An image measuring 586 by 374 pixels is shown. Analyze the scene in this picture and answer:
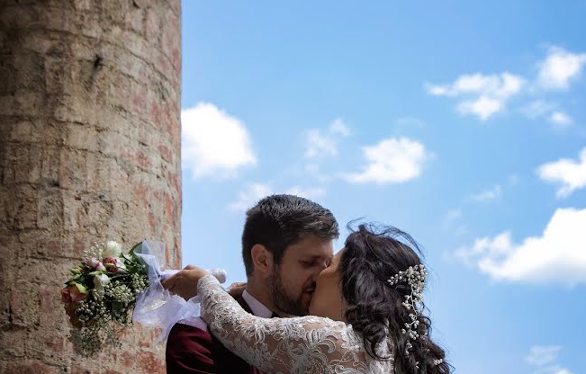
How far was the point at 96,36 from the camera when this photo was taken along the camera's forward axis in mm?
5579

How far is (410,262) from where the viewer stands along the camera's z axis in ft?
10.7

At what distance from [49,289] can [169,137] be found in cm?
132

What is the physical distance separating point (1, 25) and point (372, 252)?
3.26m

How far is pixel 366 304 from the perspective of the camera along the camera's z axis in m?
3.09

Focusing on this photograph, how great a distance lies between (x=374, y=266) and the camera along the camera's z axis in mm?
3209

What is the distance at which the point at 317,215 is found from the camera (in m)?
3.66

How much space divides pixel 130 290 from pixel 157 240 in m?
1.76

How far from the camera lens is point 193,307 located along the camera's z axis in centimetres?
359

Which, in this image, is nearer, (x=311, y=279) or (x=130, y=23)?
(x=311, y=279)

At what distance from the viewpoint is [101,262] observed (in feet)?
12.8

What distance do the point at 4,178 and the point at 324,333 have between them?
9.45ft

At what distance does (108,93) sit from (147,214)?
0.75 m

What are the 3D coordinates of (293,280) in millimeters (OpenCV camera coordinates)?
(0, 360, 3589)

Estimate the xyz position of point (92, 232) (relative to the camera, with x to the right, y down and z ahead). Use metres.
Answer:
(-1.11, 0.25, 5.19)

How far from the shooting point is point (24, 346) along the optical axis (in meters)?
4.95

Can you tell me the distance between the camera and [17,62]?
17.9ft

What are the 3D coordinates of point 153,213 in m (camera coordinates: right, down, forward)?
(-0.83, 0.16, 5.55)

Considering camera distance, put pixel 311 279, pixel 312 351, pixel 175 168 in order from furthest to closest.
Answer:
pixel 175 168 > pixel 311 279 > pixel 312 351

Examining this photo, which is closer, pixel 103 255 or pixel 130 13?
pixel 103 255

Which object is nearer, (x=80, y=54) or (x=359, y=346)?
(x=359, y=346)

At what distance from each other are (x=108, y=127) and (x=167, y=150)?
50 centimetres

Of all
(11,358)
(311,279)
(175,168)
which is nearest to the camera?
(311,279)
